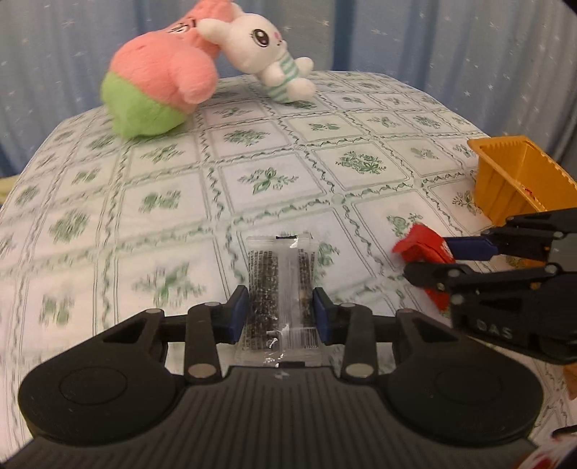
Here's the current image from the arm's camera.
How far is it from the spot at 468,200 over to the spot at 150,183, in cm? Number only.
33.5
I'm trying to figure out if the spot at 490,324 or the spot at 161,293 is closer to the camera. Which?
spot at 490,324
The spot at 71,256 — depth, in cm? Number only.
17.8
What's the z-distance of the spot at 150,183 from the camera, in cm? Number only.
24.2
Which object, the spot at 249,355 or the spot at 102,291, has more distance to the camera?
spot at 102,291
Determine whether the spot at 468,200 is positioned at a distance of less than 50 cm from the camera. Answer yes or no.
yes
